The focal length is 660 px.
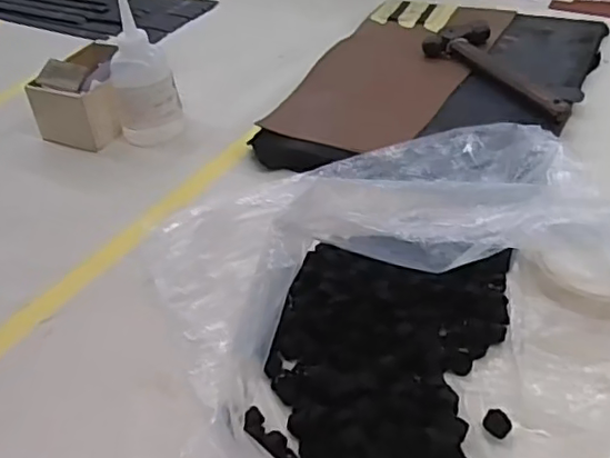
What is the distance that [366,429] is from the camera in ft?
1.267

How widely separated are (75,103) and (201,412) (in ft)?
1.177

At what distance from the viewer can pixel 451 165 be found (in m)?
0.550

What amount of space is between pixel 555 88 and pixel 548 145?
0.189 meters

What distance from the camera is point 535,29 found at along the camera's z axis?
0.754 metres

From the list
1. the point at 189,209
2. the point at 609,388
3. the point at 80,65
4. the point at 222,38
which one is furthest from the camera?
the point at 222,38

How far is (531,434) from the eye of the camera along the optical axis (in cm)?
39.8

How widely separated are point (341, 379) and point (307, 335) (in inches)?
1.90

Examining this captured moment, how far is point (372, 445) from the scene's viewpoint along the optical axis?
0.382m

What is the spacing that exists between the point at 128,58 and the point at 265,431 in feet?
1.288

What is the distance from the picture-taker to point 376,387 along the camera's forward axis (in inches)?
15.78

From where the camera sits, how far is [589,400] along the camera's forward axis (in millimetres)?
397

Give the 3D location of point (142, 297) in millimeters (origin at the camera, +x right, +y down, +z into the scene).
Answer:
(-122, 50, 495)

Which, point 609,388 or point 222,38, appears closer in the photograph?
point 609,388

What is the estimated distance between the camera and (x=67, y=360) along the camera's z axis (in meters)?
0.465

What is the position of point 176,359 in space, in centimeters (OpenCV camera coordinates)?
(-8.8, 8.8, 45.5)

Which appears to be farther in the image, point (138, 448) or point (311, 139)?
point (311, 139)

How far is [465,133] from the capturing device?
56.3cm

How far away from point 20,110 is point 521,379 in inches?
22.63

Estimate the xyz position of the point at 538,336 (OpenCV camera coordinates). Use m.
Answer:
(0.146, 0.066, 0.428)

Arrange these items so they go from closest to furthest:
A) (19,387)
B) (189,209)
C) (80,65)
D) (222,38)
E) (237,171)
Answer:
(19,387) → (189,209) → (237,171) → (80,65) → (222,38)

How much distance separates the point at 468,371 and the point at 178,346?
0.636 ft

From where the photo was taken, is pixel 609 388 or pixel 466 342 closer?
pixel 609 388
